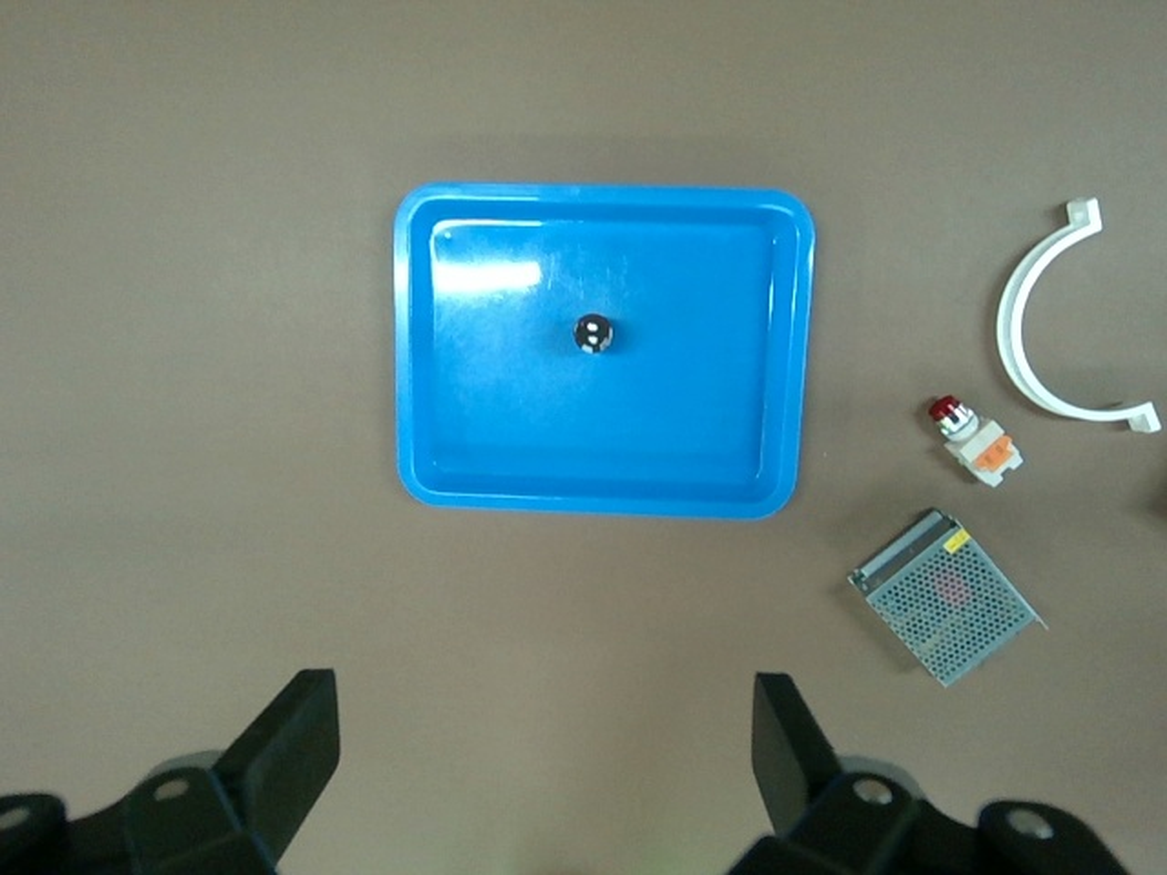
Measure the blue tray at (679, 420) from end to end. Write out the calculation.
Real size ≈ 33.4 cm
Edges: (395, 344), (804, 355)
Size in the image = √((804 − 395)² + (355 − 344)²) = 409 px
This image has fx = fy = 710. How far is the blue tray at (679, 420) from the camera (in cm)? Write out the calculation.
Distance = focal length × real size / size in the image = 710 × 33.4 / 409 = 58.0 cm
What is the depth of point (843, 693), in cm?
64.8
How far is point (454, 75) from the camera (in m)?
0.57
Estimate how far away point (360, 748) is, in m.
0.68
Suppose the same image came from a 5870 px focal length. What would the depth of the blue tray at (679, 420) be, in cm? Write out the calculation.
Distance = focal length × real size / size in the image = 5870 × 33.4 / 409 = 479.4 cm
